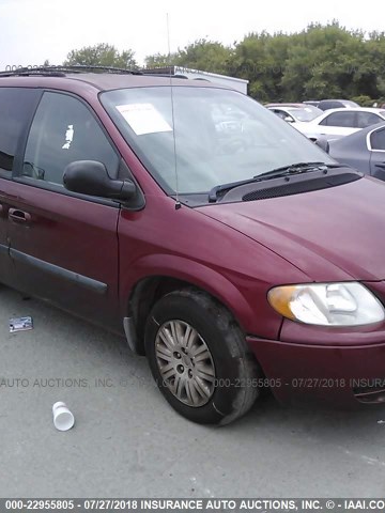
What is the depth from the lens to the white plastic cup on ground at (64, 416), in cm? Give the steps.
Edges: (62, 401), (62, 431)
Real span across the line of sight ~ 16.1 cm
Span in pixels = 431 - 401 = 30 px
Focal length ~ 580 px
Depth = focal length * real span / span in pixels = 580 * 16.1 / 30 = 311.3 cm
